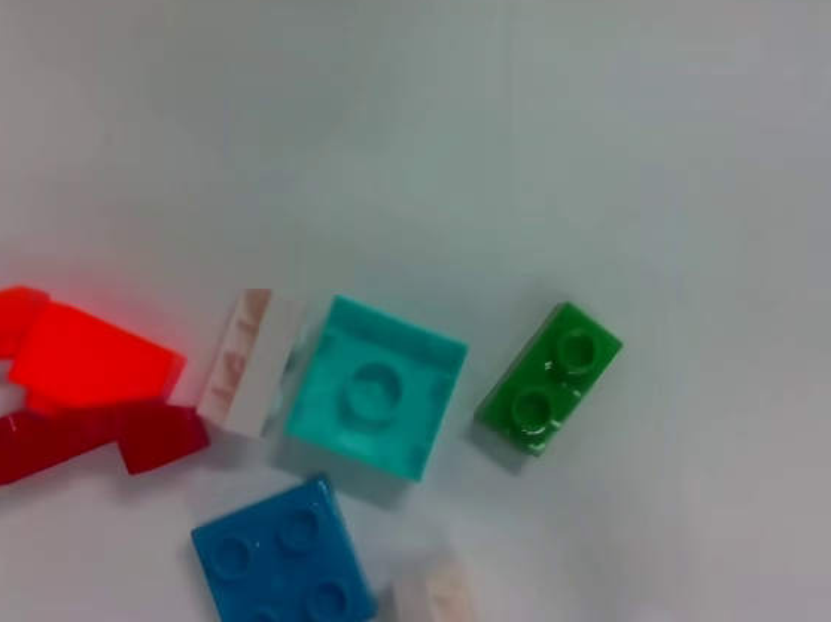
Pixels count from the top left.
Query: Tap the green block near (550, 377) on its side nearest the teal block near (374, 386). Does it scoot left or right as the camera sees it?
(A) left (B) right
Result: (B) right
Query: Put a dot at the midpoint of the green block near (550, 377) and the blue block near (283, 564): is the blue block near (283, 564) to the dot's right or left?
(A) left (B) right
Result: (A) left
